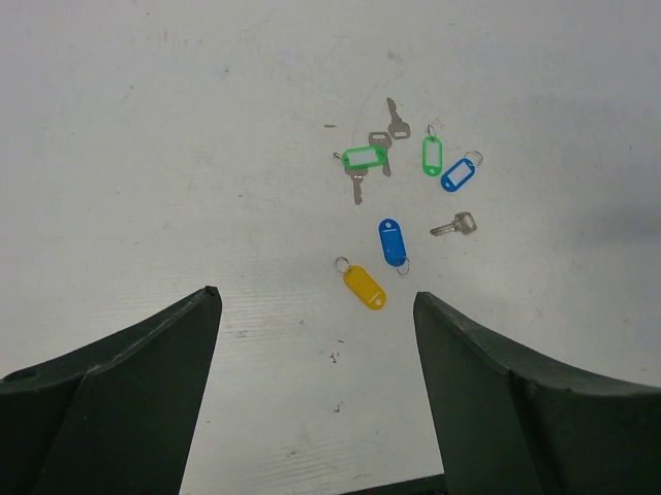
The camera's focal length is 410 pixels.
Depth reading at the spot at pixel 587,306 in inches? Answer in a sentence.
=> The distance from the camera to the spot at pixel 587,306 is 16.5 in.
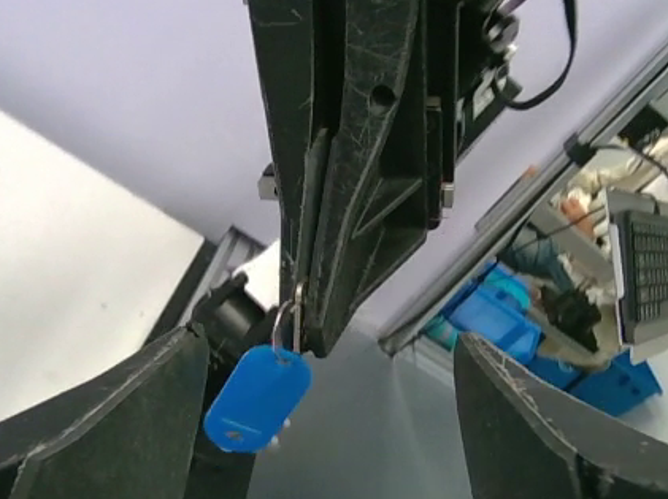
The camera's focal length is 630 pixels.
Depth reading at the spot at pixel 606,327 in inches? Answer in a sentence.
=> The distance from the camera to the spot at pixel 606,327 is 57.9 in.
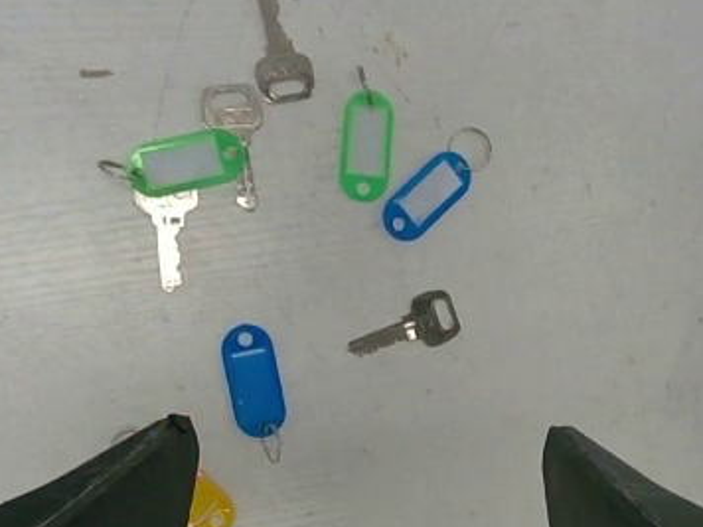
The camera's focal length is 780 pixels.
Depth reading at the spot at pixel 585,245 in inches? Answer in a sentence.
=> The distance from the camera to the spot at pixel 585,245 is 14.6 in.
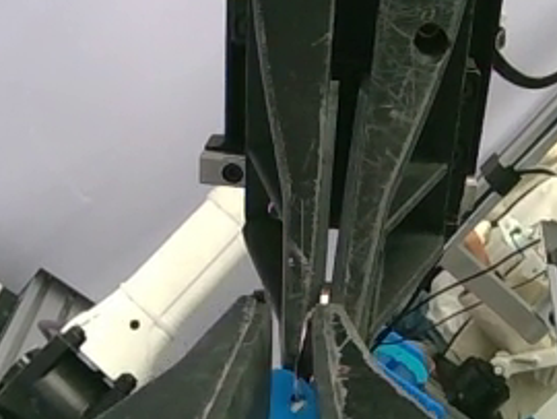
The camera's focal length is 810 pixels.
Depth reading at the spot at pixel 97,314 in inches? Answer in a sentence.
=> The distance from the camera to the spot at pixel 97,314 is 21.6 in.
